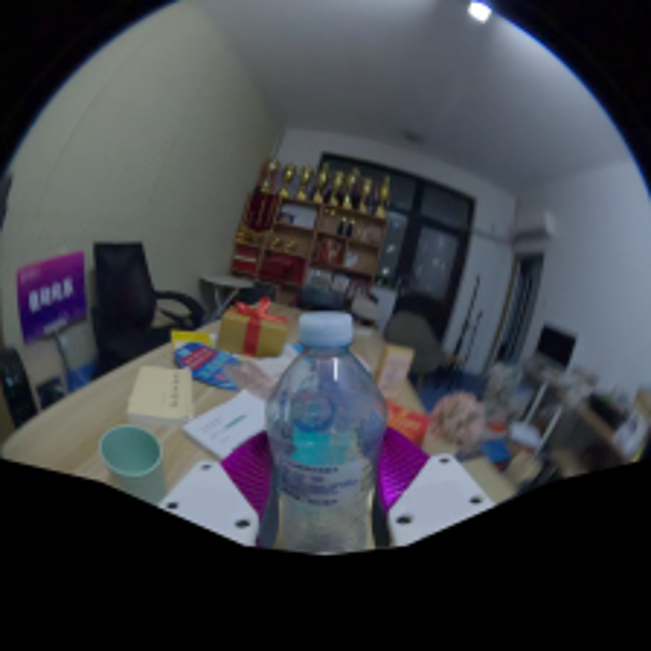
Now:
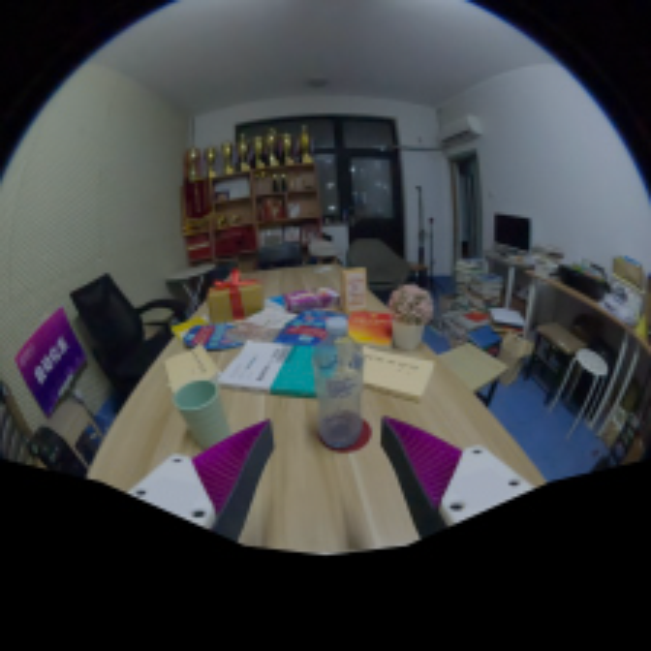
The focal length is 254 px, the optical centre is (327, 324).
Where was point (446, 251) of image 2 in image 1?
[484, 349]
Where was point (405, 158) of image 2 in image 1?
[474, 242]
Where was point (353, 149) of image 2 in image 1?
[427, 218]
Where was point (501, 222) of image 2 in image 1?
[547, 334]
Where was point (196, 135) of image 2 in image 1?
[281, 147]
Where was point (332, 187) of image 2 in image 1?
[393, 250]
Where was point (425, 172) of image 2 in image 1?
[488, 263]
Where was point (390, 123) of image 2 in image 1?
[470, 202]
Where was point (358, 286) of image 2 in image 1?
[399, 370]
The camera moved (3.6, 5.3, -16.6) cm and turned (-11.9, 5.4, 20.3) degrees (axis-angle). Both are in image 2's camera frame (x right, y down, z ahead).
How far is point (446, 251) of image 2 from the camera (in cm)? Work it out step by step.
In image 1: (484, 349)
Lens distortion: too large to triangulate
Estimated depth ~ 371.2 cm
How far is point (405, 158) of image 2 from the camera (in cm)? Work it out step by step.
In image 1: (474, 242)
Lens distortion: too large to triangulate
Estimated depth ~ 305.6 cm
